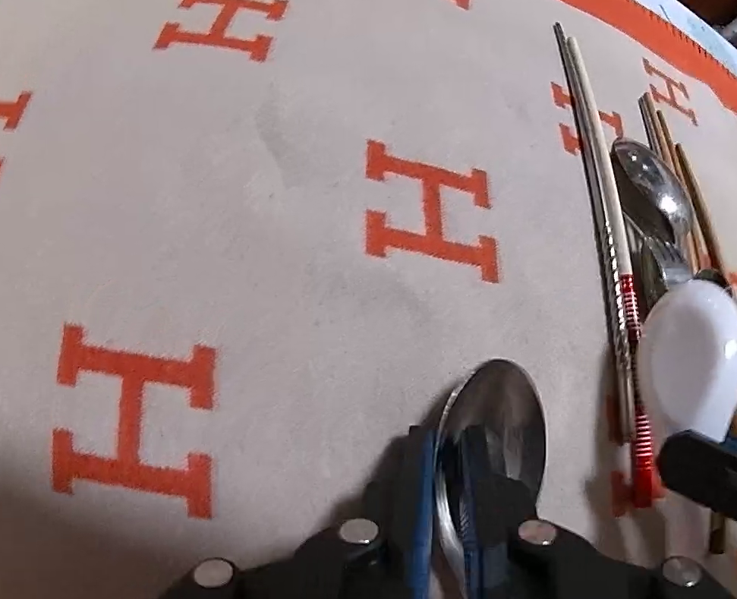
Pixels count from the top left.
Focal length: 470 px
The white spoon at (690,356) is how far from the large metal spoon at (503,406)? Roughly is fine.
=> Somewhere around 56 millimeters.
The point at (308,594) is how far from the grey cloth at (212,228)? Roughly is fine.
=> Somewhere around 103 millimeters.
The point at (356,468) is how far from the point at (385,392)? Roughly is fine.
=> Somewhere around 23 millimeters.
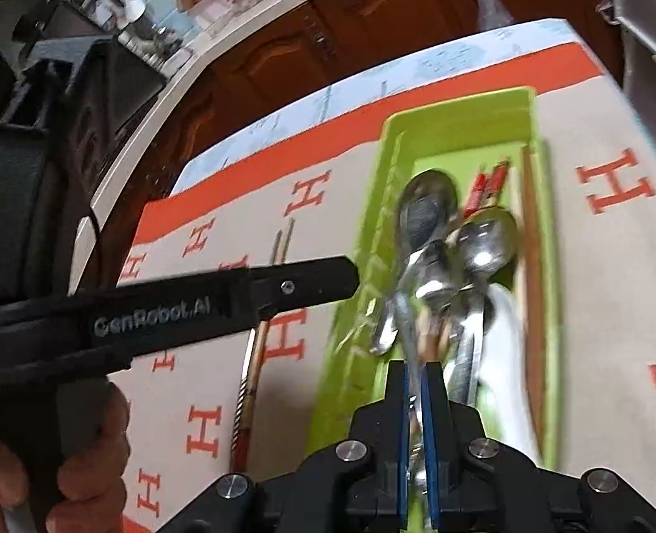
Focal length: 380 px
The wooden chopstick at (256,357) is how far from the white spoon at (509,351)? Roughly is fine.
=> Somewhere around 198 millimeters.
The point at (86,242) is how far from the green tray at (457,115)? Roughly is fine.
=> Somewhere around 636 millimeters.
The point at (130,323) is how far from the point at (508,412)? Roughly is fine.
=> Somewhere around 159 millimeters.
